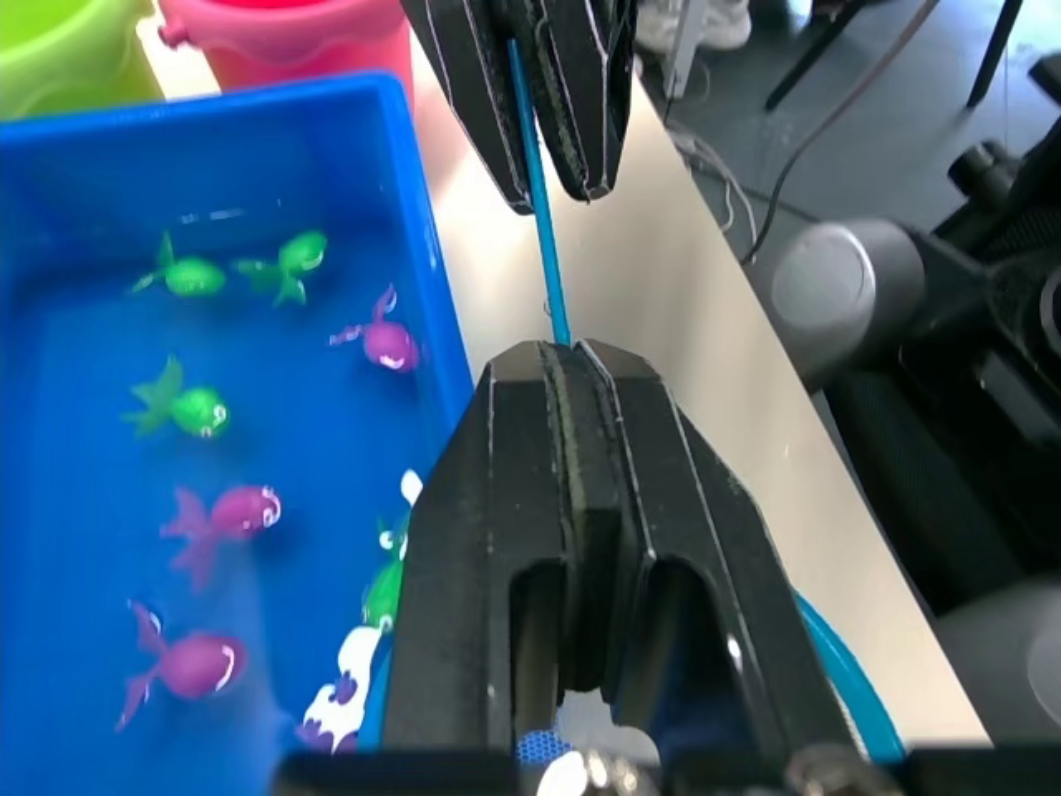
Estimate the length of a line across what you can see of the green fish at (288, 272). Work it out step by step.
Real size ~ 2.6 cm
Edges: (279, 250), (302, 304)
Size in the image = sqrt((302 - 279)**2 + (304 - 250)**2) = 59 px
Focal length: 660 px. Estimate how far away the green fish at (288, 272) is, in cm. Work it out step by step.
Depth = focal length * real size / size in the image = 660 * 2.6 / 59 = 29.1 cm
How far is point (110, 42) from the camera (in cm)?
26.4
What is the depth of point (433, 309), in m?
0.215
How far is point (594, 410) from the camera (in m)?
0.070
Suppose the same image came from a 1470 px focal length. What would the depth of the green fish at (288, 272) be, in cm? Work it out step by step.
Depth = focal length * real size / size in the image = 1470 * 2.6 / 59 = 64.8 cm
